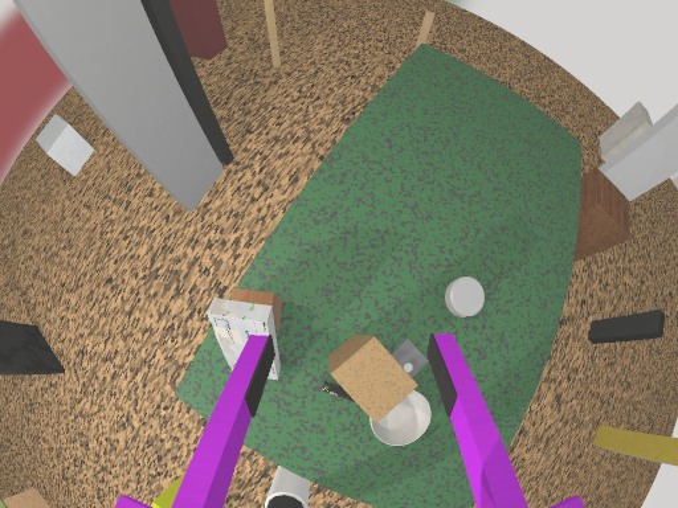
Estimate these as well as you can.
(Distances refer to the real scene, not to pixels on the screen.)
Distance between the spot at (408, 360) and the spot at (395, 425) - 5.5 inches
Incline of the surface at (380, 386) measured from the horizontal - 0°
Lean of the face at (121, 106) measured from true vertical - 0°
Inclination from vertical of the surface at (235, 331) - 35°
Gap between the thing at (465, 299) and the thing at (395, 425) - 7.0 inches
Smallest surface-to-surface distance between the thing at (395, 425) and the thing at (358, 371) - 1.5 inches
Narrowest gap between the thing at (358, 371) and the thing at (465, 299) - 7.3 inches
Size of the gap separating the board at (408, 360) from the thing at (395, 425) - 0.5 inches
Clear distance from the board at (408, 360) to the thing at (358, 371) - 0.4 inches
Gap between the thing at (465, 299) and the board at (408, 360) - 4.2 inches
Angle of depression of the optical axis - 74°
